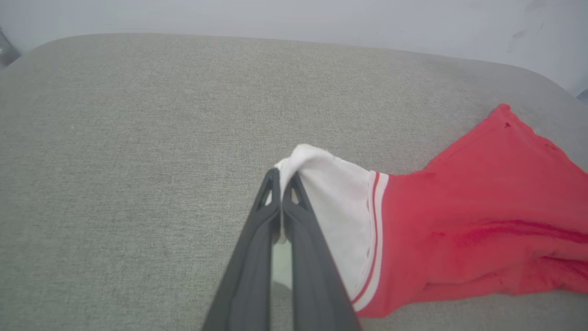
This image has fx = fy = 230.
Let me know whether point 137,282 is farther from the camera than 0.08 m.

yes

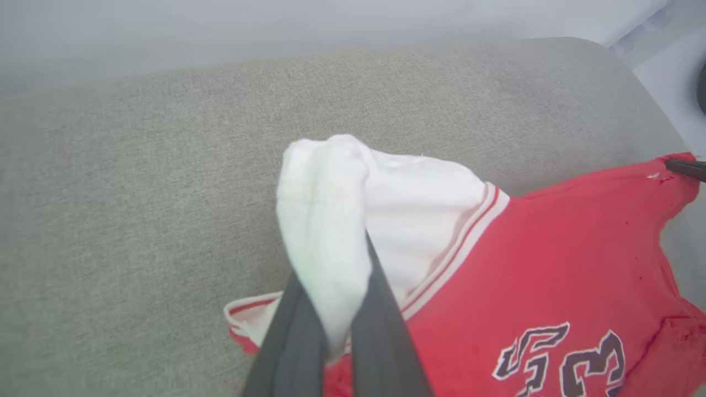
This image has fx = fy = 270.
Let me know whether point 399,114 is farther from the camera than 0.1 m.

yes

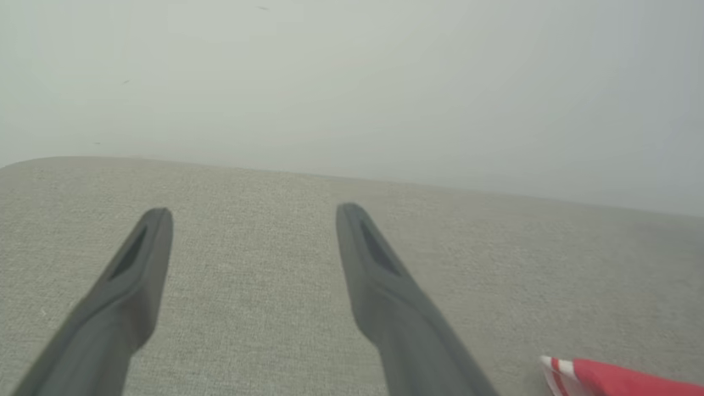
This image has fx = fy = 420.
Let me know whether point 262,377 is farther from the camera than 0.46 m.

no

